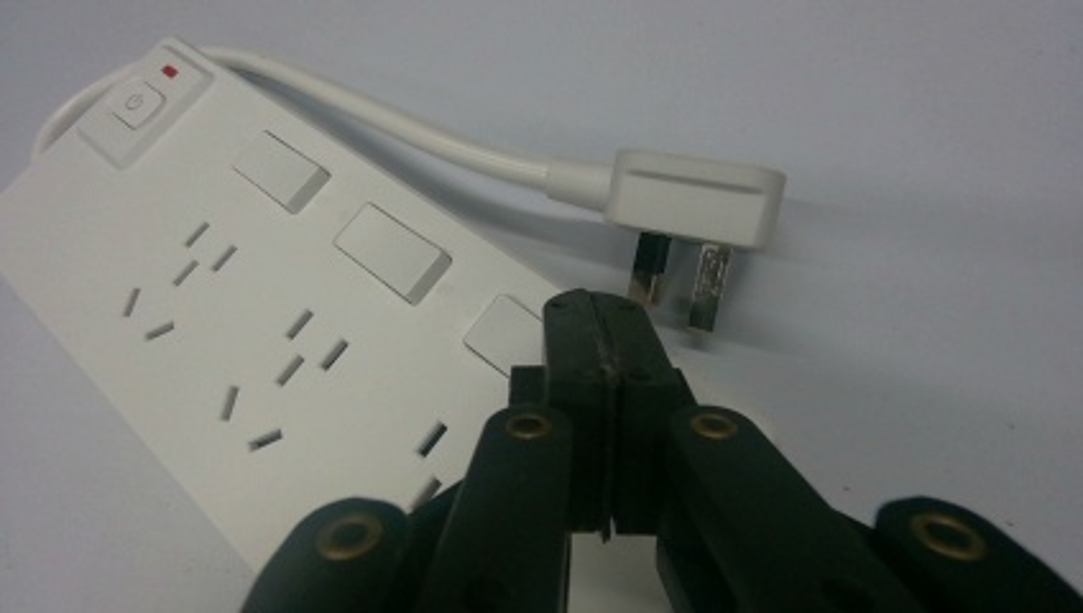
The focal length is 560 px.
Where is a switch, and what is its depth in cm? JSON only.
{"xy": [407, 261], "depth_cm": 12.8}
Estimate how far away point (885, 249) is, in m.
0.133
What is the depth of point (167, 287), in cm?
14.1
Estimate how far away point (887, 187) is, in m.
0.138
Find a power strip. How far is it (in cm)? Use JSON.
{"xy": [300, 325], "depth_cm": 12.9}
